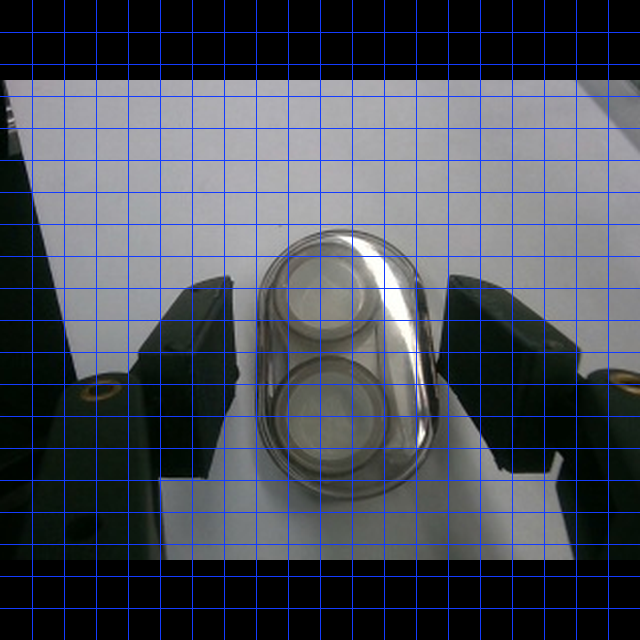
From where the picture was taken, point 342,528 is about 4.0 inches away.
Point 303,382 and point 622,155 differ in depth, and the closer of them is point 303,382.
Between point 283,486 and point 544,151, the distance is 5.1 inches.
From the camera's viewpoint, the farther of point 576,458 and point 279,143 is point 279,143.
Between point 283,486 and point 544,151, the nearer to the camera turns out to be point 283,486.
